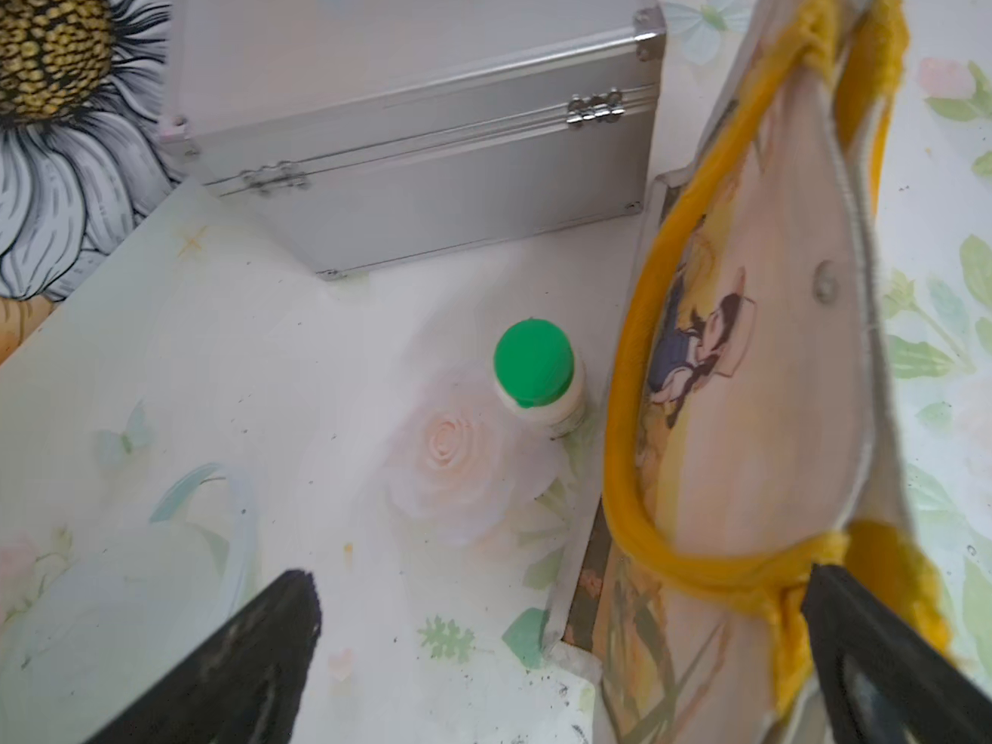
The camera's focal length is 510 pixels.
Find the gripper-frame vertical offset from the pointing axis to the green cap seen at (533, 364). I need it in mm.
The up/down offset of the green cap seen at (533, 364) from the tool axis, in the end effector's frame, is 46 millimetres down.

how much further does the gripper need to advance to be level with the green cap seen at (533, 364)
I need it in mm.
Looks like 151 millimetres.

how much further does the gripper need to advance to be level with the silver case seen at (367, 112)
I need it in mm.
Looks like 206 millimetres.

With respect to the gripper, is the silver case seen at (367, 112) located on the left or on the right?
Left.

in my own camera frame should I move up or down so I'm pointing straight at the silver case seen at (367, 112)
Shift up, then it points at the silver case seen at (367, 112).

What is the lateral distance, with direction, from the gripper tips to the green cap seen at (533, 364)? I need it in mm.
Probably 16 millimetres left.

